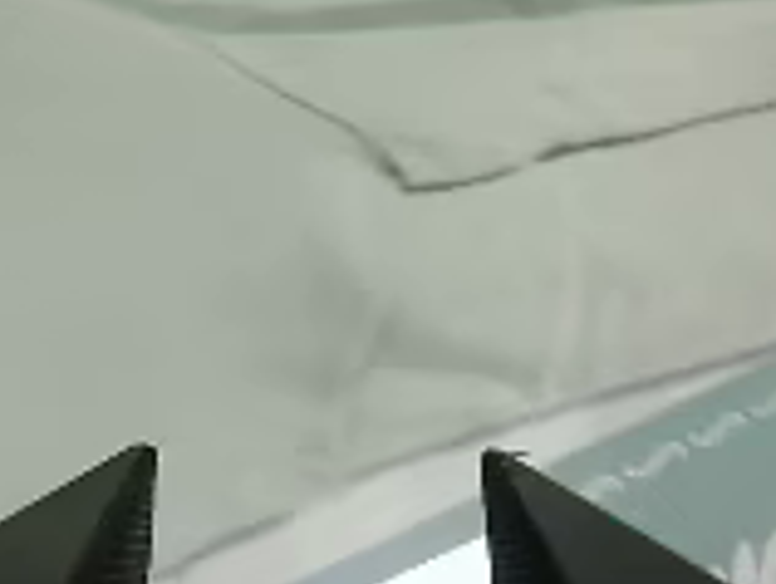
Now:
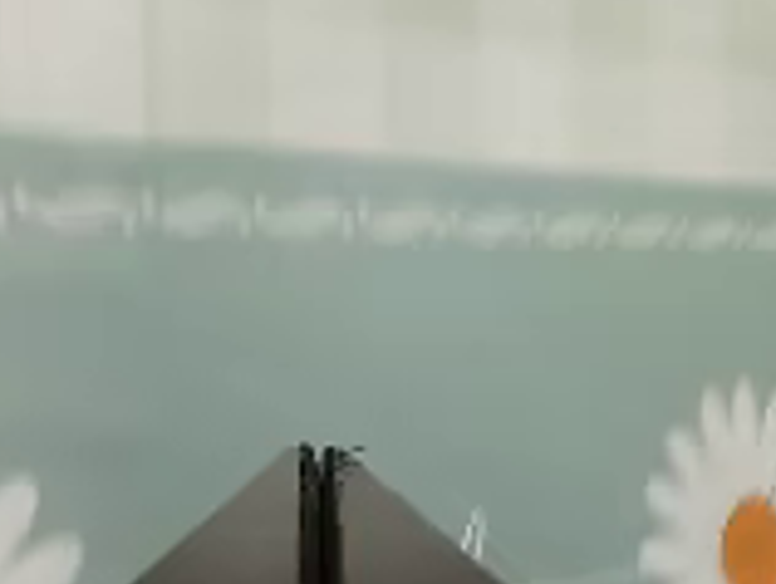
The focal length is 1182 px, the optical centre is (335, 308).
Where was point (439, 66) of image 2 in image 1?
[475, 423]
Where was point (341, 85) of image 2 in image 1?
[385, 492]
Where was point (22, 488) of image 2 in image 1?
out of view
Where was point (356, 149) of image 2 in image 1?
[402, 542]
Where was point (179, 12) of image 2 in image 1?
[226, 506]
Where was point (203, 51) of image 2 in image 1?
[253, 530]
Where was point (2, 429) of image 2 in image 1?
out of view
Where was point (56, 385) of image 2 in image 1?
out of view
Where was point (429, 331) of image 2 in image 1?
out of view
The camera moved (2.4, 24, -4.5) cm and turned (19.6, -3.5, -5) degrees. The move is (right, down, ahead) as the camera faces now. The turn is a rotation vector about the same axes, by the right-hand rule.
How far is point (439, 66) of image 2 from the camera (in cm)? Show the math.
Same point in image 1: (475, 423)
Lens distortion: small
With the camera's turn undone = (475, 423) rotated by (-19.6, 3.5, 5) degrees = (537, 883)
Shift in y = 883 - 66 = 817 px
Pixels from centre = 883 - 308 = 575 px
Depth = (focal length * move down - pixels from centre * move ahead) / shift = (1182 * 24 - 575 * (-4.5)) / 817 = (28368 - (-2587.5)) / 817 = 30955.5 / 817 = 37.9 cm
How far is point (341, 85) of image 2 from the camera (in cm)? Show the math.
Same point in image 1: (385, 492)
Lens distortion: small
With the camera's turn undone = (385, 492) rotated by (-19.6, 3.5, 5) degrees = (431, 958)
Shift in y = 958 - 85 = 873 px
Pixels from centre = 958 - 308 = 650 px
Depth = (focal length * move down - pixels from centre * move ahead) / shift = (1182 * 24 - 650 * (-4.5)) / 873 = (28368 - (-2925)) / 873 = 31293 / 873 = 35.8 cm
